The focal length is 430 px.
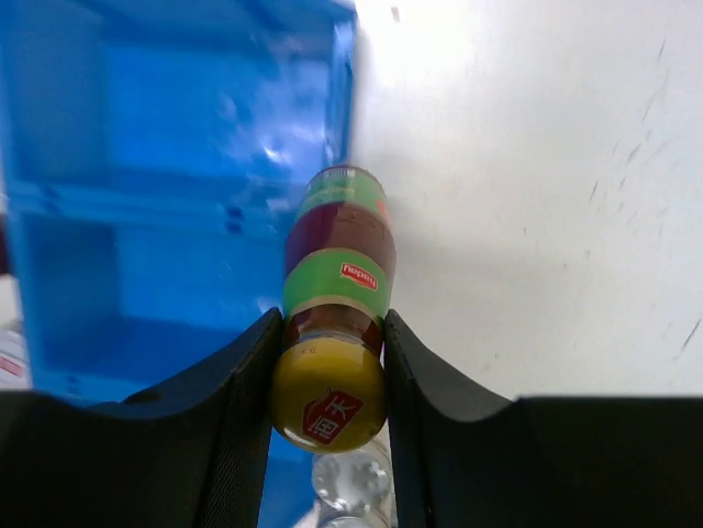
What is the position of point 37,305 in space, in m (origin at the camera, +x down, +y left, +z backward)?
(0.027, 0.247, -0.334)

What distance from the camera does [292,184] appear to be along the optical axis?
0.393m

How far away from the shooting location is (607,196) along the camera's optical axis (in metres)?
0.379

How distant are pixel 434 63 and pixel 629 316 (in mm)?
299

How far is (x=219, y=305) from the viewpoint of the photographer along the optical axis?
43.7 centimetres

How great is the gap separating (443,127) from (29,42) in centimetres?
31.6

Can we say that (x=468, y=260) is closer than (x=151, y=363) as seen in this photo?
No

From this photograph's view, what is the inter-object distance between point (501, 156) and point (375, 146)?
111 mm

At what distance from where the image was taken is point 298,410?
0.366 feet

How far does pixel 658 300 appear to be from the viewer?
0.404m

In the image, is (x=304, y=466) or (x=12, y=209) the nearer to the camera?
(x=12, y=209)

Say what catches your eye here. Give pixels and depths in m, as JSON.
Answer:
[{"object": "bin wall", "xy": [165, 165], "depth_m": 0.399}, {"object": "yellow cap", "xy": [327, 399], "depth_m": 0.110}, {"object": "bottle", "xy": [335, 270], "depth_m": 0.144}]

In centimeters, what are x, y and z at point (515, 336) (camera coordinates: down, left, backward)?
(6.5, -16.3, -42.6)

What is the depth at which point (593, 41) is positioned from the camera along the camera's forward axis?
1.128 feet

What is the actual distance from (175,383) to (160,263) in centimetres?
37.9

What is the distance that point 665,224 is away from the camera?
383 millimetres

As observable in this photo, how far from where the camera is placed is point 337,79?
1.042ft

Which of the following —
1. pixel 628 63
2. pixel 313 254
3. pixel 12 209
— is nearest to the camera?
pixel 313 254
